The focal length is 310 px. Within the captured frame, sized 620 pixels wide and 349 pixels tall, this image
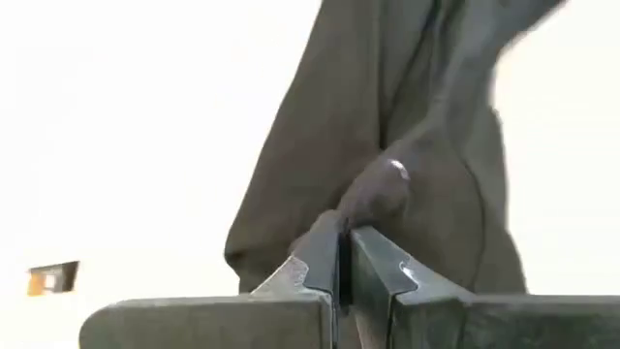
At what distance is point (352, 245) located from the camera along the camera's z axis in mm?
88

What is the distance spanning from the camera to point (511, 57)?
0.302m

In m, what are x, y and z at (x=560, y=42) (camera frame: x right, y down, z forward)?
(0.231, -0.126, 0.289)

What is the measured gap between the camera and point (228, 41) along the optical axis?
0.436 metres

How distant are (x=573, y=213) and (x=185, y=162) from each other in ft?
1.428

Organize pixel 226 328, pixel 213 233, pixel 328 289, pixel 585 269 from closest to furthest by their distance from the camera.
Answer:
pixel 226 328 → pixel 328 289 → pixel 585 269 → pixel 213 233

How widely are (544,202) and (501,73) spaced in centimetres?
12.8

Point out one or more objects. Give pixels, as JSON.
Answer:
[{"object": "cloth", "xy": [388, 126]}]

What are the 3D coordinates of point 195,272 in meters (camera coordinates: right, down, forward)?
(-0.148, 0.120, 0.393)

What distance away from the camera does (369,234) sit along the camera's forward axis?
89 mm

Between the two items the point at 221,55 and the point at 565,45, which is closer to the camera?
the point at 565,45

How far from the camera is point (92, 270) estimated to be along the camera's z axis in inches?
18.12

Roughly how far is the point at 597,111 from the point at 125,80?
1.942ft

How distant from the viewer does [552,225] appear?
0.887 ft

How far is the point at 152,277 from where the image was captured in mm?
418

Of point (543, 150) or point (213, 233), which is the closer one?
point (543, 150)

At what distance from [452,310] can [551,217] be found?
30.3 centimetres

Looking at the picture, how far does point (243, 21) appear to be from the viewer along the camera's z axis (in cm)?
43.1
